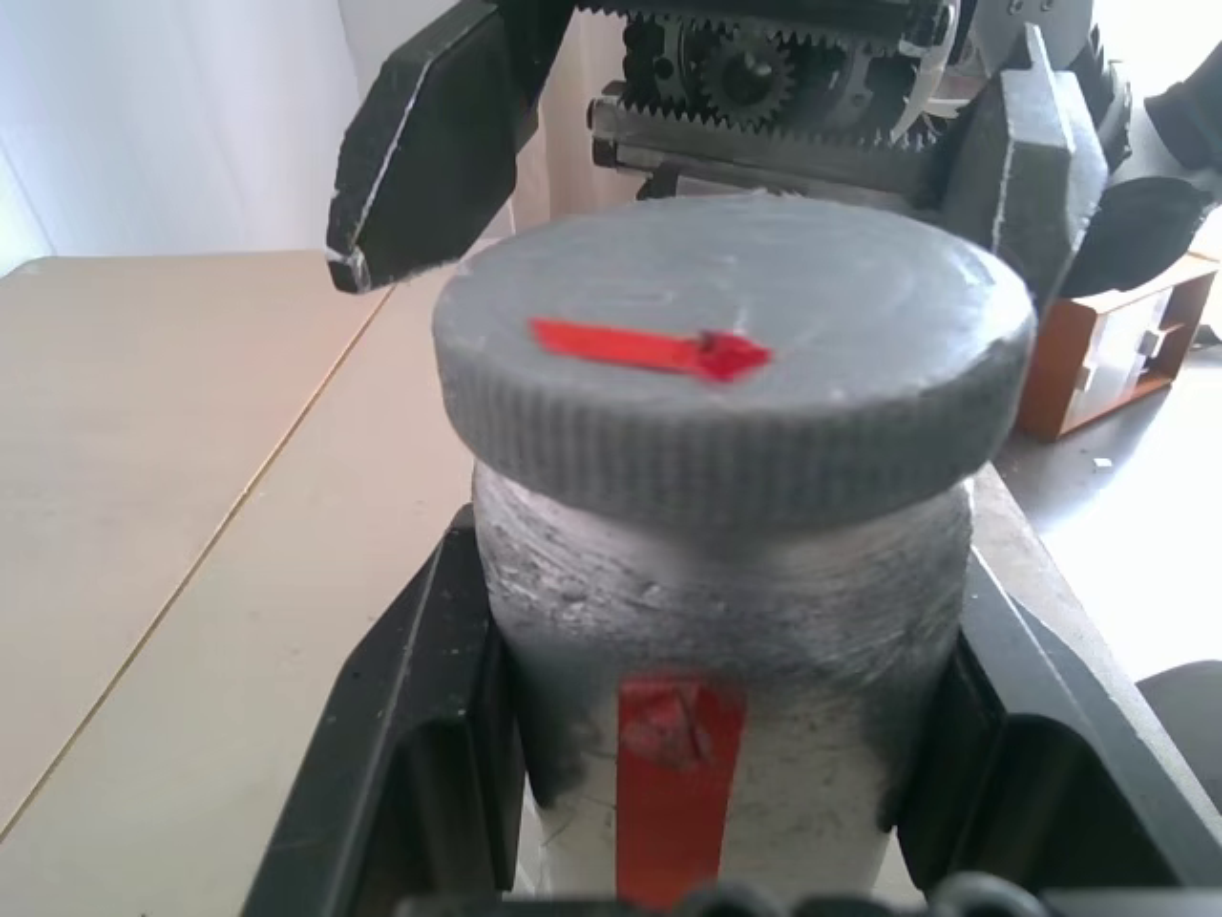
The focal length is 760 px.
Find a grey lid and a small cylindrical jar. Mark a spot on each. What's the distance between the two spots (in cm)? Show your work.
Grey lid: at (745, 457), depth ≈ 5.1 cm
Small cylindrical jar: at (728, 562), depth ≈ 5.4 cm
Difference across the image ≈ 0.8 cm
Depth difference = 5.4 - 5.1 = 0.3 cm
Distance = sqrt(difference across the image^2 + depth difference^2) = sqrt(0.8^2 + 0.3^2) = 0.9 cm
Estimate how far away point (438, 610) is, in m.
0.069
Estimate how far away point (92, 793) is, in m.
0.255
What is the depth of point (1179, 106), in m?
0.265
